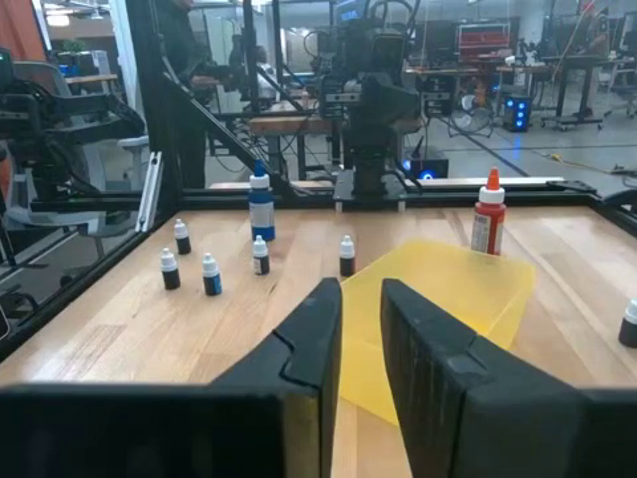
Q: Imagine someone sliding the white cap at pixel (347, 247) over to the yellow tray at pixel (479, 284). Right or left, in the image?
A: right
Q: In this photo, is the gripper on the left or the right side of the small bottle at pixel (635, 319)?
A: left
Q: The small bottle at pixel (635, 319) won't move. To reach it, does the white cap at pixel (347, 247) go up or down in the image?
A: down
